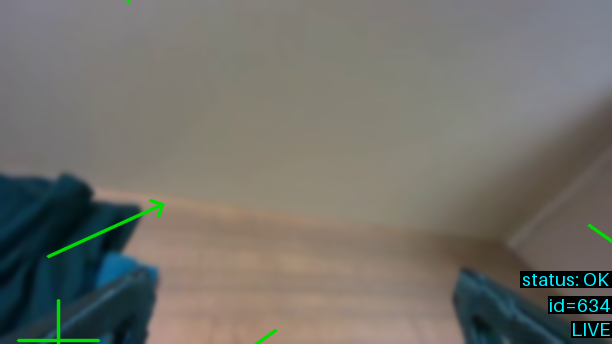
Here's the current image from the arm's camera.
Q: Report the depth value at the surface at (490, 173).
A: 81.5 centimeters
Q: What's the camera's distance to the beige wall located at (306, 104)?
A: 60.1 centimeters
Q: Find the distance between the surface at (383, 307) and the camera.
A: 59.5 centimeters
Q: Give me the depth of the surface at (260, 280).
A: 54.9 centimeters
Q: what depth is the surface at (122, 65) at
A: 49.7 centimeters
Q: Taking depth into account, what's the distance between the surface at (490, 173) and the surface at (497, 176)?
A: 3.3 centimeters
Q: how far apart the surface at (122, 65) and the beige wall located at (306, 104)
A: 31.7 centimeters
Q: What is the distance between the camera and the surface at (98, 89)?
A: 50.8 centimeters
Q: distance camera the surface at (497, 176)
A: 82.8 centimeters
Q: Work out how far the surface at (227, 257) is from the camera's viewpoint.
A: 56.9 centimeters
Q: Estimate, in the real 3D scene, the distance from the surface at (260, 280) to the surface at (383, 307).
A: 24.4 centimeters
